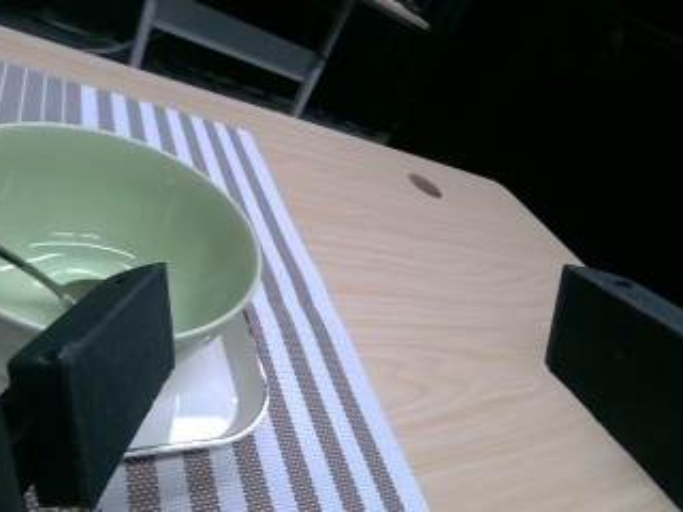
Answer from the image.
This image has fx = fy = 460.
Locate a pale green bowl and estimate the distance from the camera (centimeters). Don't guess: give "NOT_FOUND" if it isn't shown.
(82, 229), 21.6 centimetres
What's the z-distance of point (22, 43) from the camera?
Approx. 36.4 centimetres
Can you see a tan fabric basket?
No
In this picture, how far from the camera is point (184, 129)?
Approx. 39.1 centimetres
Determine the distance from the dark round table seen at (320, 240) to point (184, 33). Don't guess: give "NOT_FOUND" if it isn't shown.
NOT_FOUND
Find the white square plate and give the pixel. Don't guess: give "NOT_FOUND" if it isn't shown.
(199, 406)
